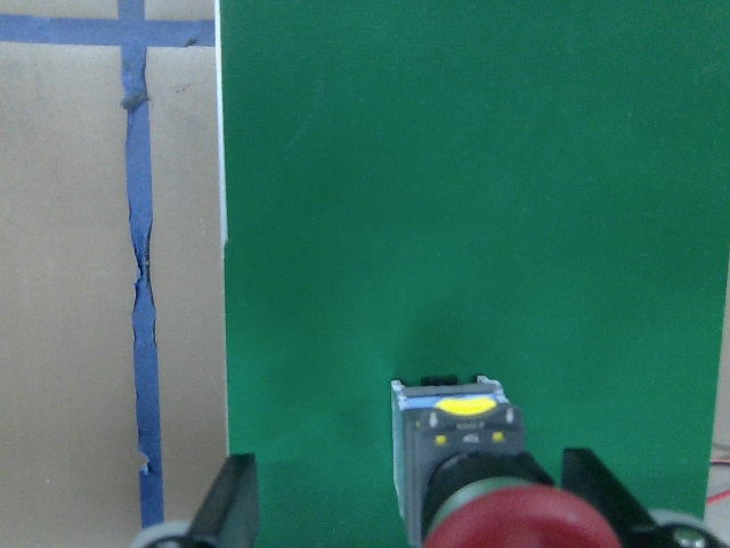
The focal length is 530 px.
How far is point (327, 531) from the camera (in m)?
0.163
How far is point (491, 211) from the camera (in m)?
0.153
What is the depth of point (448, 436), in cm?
13.2
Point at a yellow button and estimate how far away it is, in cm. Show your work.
Pixel: (472, 405)
Opposite edges: (438, 408), (496, 404)
Apparent size = √((496 - 438)² + (408 - 404)²) = 58 px
Physical size ≈ 1.5 cm
Distance from the camera = focal length × physical size / apparent size = 530 × 1.5 / 58 = 13.7 cm
